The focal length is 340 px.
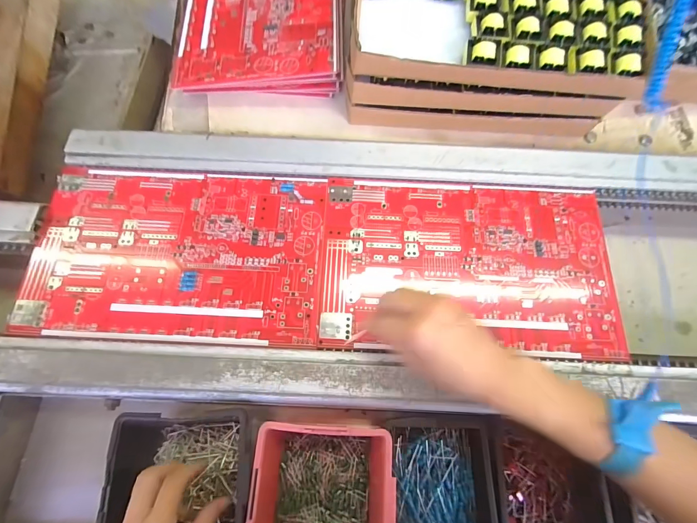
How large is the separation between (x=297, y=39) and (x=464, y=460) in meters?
0.497

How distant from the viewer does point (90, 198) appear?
39.6cm

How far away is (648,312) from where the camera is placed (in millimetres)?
465

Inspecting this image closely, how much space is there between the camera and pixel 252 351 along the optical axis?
341 millimetres

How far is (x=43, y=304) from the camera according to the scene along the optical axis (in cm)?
35.7

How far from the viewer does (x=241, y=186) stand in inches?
15.98

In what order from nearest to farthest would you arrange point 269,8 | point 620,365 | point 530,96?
point 620,365, point 530,96, point 269,8

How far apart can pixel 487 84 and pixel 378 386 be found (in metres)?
0.329

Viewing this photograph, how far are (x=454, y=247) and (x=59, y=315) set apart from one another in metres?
0.427

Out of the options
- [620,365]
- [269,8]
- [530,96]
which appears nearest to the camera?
[620,365]

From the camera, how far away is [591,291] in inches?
14.50

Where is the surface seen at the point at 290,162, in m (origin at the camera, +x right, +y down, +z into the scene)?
(-0.070, -0.118, 0.408)

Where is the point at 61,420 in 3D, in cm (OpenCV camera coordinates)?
(-31.3, 17.4, 37.1)

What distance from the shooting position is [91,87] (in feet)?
1.851

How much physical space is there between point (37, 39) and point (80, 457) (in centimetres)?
52.8

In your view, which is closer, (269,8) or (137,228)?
(137,228)

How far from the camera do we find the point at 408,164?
40.9cm

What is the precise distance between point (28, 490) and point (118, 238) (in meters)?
0.269

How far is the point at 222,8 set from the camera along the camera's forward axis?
435mm

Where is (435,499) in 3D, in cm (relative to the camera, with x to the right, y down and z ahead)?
(8.1, 22.0, 31.5)

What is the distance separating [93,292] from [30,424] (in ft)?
0.500

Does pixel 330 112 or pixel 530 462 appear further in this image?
pixel 330 112

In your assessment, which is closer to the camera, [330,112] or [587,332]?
[587,332]
